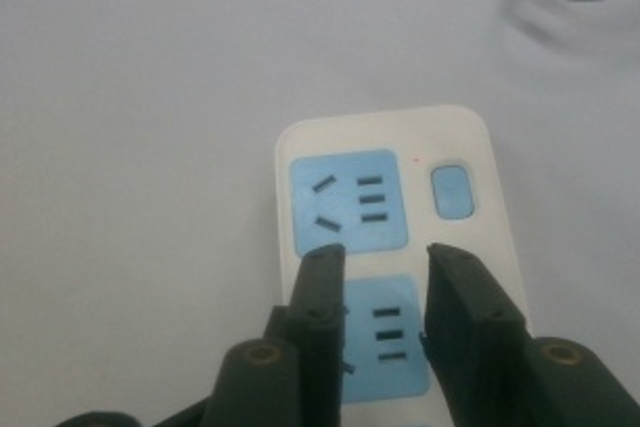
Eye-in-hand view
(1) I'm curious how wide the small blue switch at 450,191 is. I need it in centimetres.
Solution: 1.1 cm.
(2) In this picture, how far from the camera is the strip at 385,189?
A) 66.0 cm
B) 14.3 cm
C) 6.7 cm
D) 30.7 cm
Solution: B
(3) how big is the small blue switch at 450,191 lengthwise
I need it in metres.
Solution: 0.018 m.
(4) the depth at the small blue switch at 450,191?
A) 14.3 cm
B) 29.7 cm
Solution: A
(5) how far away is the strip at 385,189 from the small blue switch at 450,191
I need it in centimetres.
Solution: 2.0 cm.
